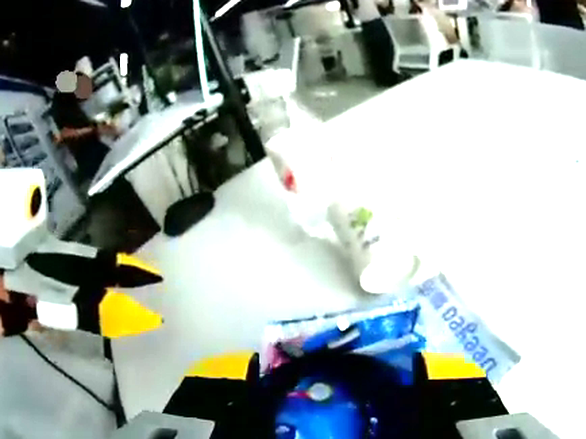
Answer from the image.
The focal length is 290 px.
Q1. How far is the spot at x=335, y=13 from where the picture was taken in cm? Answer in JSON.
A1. {"answer_cm": 340}

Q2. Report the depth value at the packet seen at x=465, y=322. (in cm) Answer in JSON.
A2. {"answer_cm": 16}

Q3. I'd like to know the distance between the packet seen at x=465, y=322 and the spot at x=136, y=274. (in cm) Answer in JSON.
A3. {"answer_cm": 27}

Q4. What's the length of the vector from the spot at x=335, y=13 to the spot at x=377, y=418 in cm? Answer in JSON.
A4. {"answer_cm": 459}

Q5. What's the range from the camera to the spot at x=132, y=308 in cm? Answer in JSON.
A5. {"answer_cm": 17}

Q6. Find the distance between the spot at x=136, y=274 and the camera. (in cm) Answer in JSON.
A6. {"answer_cm": 23}

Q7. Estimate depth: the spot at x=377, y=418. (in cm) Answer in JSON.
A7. {"answer_cm": 14}

